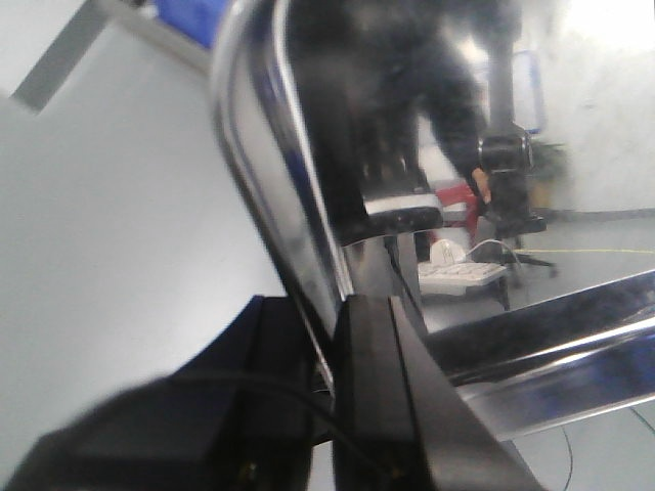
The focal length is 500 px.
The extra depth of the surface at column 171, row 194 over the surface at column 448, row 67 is 0.978m.
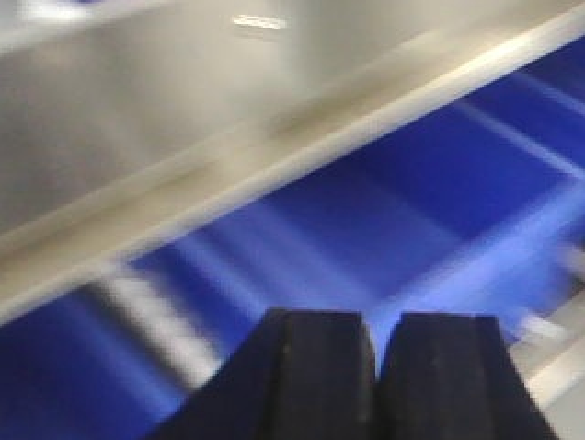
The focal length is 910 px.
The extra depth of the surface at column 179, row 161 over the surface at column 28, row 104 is 0.059m.
